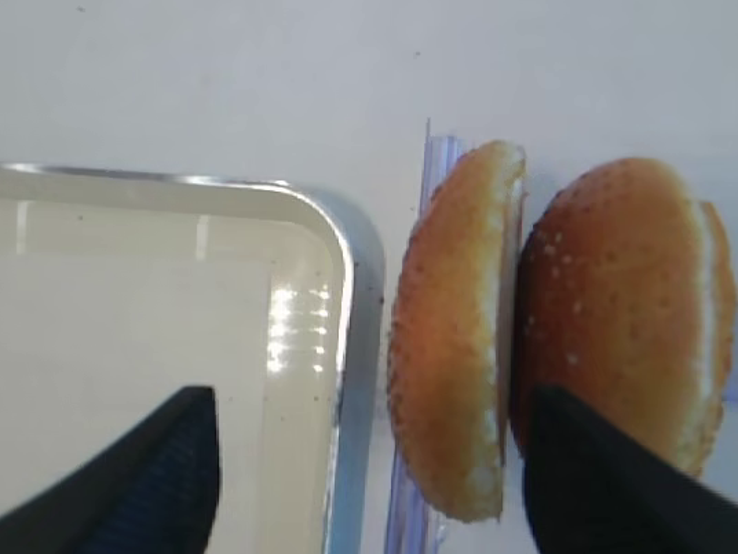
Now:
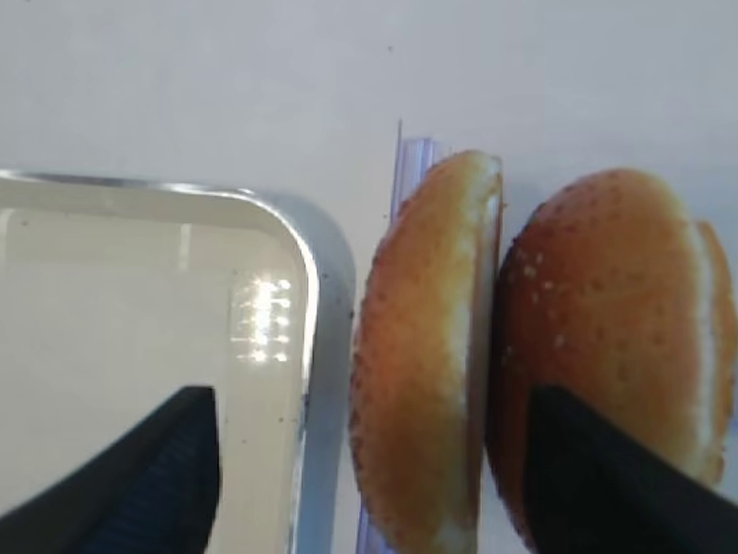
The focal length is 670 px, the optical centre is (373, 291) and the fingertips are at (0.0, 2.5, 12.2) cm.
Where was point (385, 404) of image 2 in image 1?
[422, 362]
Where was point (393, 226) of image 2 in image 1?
[426, 210]
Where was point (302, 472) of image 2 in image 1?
[336, 445]
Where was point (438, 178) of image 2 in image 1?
[468, 164]
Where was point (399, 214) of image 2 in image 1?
[433, 198]
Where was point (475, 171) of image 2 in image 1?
[502, 157]
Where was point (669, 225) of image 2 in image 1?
[675, 203]
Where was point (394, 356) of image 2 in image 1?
[431, 319]
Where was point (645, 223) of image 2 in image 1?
[653, 203]
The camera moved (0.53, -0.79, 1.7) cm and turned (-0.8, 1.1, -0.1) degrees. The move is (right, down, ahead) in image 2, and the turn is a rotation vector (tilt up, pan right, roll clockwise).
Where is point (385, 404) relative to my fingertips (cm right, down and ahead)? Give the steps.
Match in image 1: (422, 362)
Lens distortion: small
With the camera's turn undone = (422, 362) rotated by (0.8, -1.1, 0.1) degrees = (409, 353)
Parallax in y = 353 − 404 = -51 px
Pixels from centre = 353 − 291 = 62 px
Depth = (focal length × move down − pixels from centre × move ahead) ÷ parallax = (670 × (-0.79) − 62 × 1.7) ÷ (-51) = (-529.3 − 105.4) ÷ (-51) = -634.7 ÷ (-51) = 12.4 cm
Right of the camera = (x − centre x) × depth ÷ focal length = (385 − 373) × 12.4 ÷ 670 = 0.2 cm
Down from the camera = (y − centre y) × depth ÷ focal length = (404 − 291) × 12.4 ÷ 670 = 2.1 cm
Offset = (right, down, depth) − fingertips = (0.2, 2.1, 12.4) − (0.0, 2.5, 12.2) = (0.2, -0.4, 0.2) cm
Between the fingers? yes
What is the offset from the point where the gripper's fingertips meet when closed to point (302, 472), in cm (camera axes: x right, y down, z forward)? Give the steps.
Match in image 1: (336, 445)
Lens distortion: small
With the camera's turn undone = (336, 445) rotated by (0.8, -1.1, 0.1) degrees = (323, 435)
Parallax in y = 435 − 472 = -37 px
Pixels from centre = 435 − 291 = 144 px
Depth = (focal length × move down − pixels from centre × move ahead) ÷ parallax = (670 × (-0.79) − 144 × 1.7) ÷ (-37) = (-529.3 − 244.8) ÷ (-37) = -774.1 ÷ (-37) = 20.9 cm
Right of the camera = (x − centre x) × depth ÷ focal length = (302 − 373) × 20.9 ÷ 670 = -2.2 cm
Down from the camera = (y − centre y) × depth ÷ focal length = (472 − 291) × 20.9 ÷ 670 = 5.6 cm
Offset = (right, down, depth) − fingertips = (-2.2, 5.6, 20.9) − (0.0, 2.5, 12.2) = (-2.2, 3.1, 8.7) cm
Between the fingers? no
